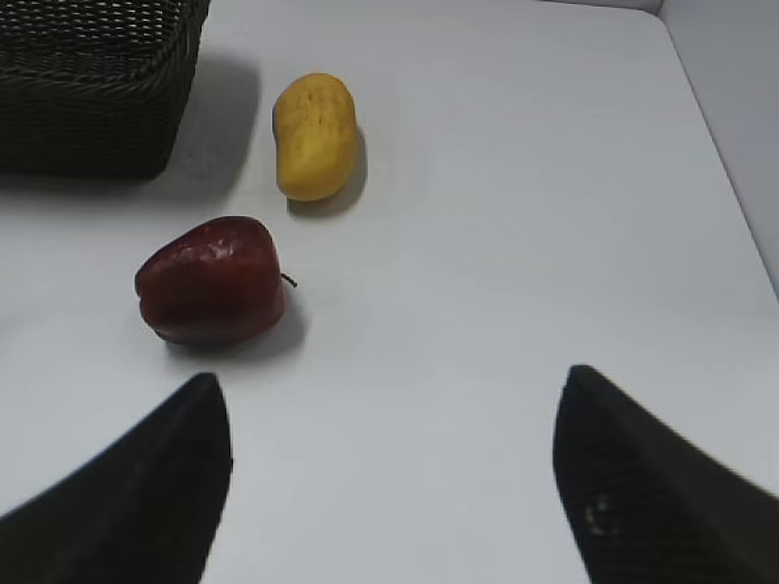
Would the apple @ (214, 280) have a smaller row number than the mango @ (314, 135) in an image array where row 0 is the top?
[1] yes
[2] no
2
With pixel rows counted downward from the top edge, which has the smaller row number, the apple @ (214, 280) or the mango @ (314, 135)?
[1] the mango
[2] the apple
1
